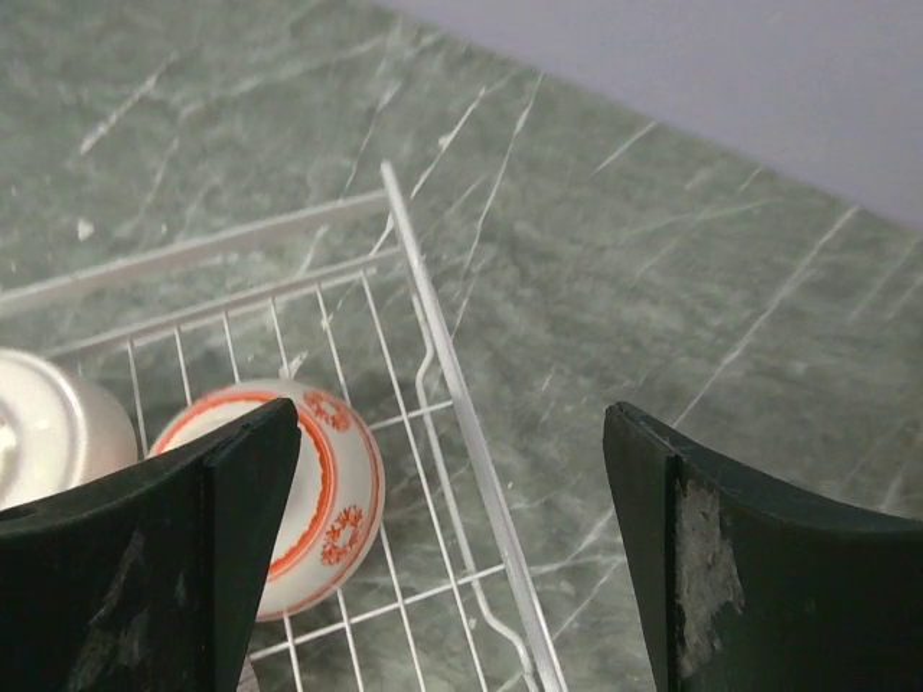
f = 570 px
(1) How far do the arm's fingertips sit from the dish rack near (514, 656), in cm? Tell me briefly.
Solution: About 21.0 cm.
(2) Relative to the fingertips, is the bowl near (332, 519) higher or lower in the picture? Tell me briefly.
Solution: The bowl near (332, 519) is lower in the picture.
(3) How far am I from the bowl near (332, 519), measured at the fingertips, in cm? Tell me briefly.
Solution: About 12.1 cm.
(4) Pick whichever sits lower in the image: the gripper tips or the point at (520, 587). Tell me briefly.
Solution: In the image, the point at (520, 587) appears lower than the gripper tips.
